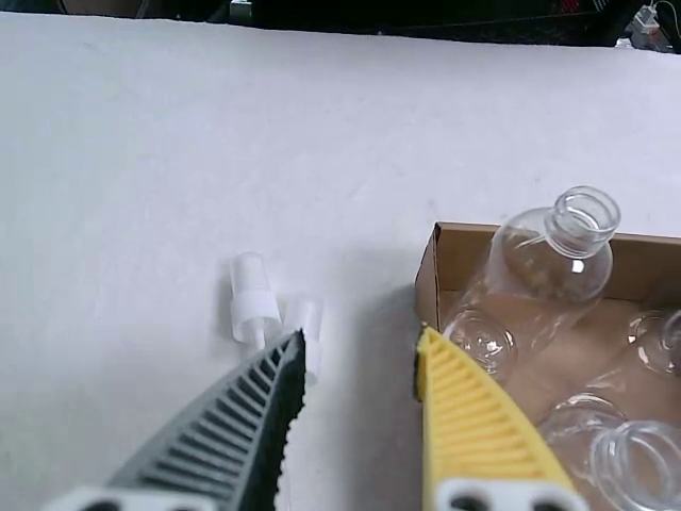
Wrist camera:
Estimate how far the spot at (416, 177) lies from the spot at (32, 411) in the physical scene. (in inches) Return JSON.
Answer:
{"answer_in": 9.3}
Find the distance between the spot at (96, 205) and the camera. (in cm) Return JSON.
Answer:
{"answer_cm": 27.0}
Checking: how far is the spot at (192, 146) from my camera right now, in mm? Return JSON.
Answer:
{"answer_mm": 298}
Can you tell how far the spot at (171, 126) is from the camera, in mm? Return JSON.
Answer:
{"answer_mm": 304}
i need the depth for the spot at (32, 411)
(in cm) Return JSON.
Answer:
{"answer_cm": 21.4}
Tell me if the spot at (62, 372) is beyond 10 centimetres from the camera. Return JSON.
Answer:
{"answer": true}
